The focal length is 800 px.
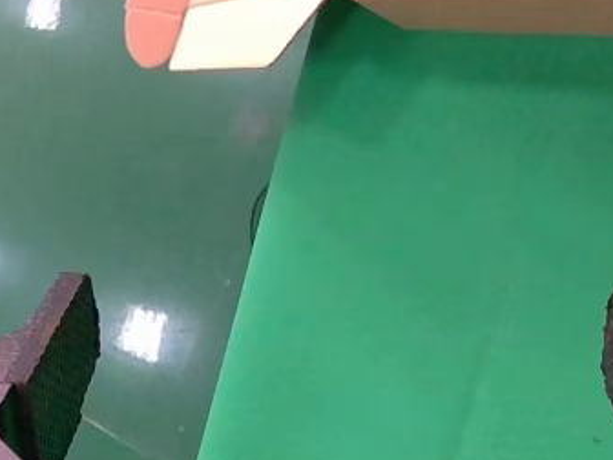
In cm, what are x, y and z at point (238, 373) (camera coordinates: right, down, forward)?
(-3.8, 8.0, 44.2)

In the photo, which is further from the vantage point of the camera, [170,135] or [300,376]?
[170,135]

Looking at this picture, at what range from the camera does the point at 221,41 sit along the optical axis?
45.3 cm

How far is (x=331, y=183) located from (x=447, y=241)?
0.075 m

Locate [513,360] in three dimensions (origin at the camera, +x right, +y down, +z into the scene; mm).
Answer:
(92, 58, 350)

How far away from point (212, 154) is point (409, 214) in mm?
159

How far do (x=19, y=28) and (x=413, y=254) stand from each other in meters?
0.429

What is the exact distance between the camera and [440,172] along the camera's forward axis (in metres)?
0.383

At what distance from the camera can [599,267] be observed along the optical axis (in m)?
0.333

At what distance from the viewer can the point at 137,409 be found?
0.519 metres

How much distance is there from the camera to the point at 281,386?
0.422 m

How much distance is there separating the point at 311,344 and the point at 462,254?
9.6cm

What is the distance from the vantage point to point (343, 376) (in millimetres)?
401

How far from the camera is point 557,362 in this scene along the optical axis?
33.8cm

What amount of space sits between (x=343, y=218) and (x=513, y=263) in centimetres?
9.5

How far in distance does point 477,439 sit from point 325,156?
0.164m

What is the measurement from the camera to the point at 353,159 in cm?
41.4

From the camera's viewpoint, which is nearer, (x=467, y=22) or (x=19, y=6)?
(x=467, y=22)

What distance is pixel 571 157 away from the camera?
0.346m

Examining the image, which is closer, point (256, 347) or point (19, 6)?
point (256, 347)

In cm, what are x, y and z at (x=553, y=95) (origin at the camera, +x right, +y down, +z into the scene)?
(10.9, -5.9, 35.4)
